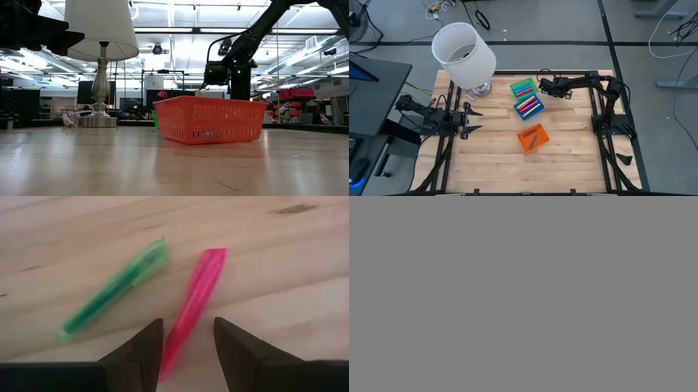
The distance between the lens and the pink marker at pixel x=196, y=297 is 106 mm.
The real-world distance between the pink marker at pixel x=196, y=297 and the green marker at pixel x=117, y=288 is approximately 49 mm.
The green marker at pixel x=117, y=288 sits 110 mm from the camera.
Along the camera's viewing axis, the spot at x=204, y=311 is 111 mm out.
The camera is separated from the spot at x=264, y=318 by 111 mm.
The spot at x=30, y=310 lies at roughly 112 mm from the camera.
In camera coordinates, the spot at x=60, y=353 has a depth of 109 mm.
